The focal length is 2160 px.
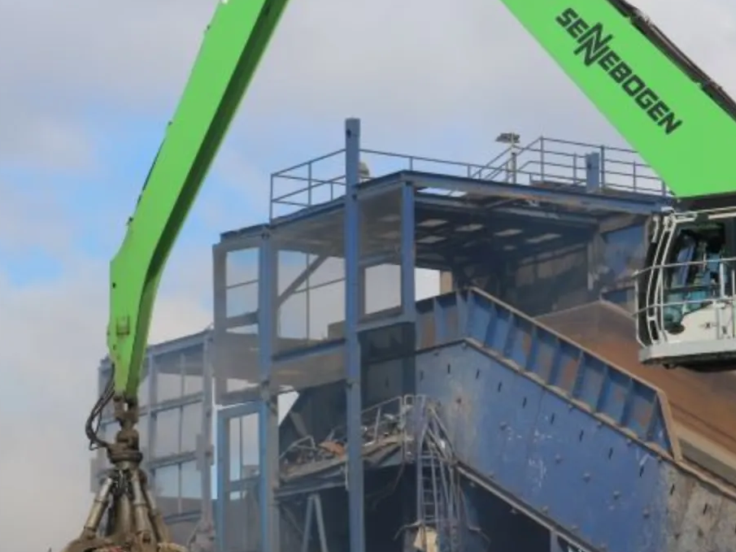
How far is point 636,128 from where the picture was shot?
20977mm

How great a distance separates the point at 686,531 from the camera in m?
29.4

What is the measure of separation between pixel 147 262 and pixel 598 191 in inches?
668

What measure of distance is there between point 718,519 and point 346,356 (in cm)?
993

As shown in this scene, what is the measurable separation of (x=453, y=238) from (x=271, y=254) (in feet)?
11.0

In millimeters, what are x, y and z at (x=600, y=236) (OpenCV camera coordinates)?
(4035, -698, 37478)

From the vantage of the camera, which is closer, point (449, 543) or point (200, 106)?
point (200, 106)

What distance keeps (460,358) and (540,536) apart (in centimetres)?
376

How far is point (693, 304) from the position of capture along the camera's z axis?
20151 millimetres

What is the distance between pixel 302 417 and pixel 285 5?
18.8 meters

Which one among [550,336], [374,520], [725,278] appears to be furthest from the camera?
[374,520]

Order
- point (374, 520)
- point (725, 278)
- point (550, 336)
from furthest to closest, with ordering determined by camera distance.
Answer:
point (374, 520)
point (550, 336)
point (725, 278)

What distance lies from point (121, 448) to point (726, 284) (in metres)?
5.80

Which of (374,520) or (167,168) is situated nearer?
(167,168)

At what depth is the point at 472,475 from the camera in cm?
3507

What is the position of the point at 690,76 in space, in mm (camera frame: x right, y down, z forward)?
(3100, -1930, 20791)

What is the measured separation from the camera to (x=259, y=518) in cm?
4035

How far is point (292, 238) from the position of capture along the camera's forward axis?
39303 millimetres

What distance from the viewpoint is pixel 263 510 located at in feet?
130

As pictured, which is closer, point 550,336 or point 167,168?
point 167,168

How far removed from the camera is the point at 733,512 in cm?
2871

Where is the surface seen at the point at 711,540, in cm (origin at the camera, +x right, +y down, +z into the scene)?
(464, 358, 2898)

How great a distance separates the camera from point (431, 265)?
3924 cm
